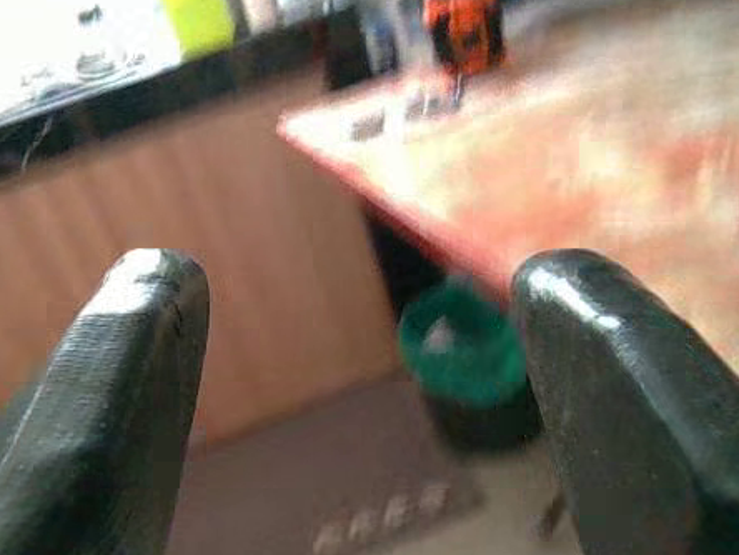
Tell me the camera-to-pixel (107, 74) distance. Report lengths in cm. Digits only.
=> 115.7
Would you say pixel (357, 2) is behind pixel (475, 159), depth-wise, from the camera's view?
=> yep
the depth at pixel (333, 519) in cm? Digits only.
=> 109.8
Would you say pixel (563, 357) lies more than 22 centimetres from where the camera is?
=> nope
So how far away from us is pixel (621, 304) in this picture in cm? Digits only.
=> 8.5
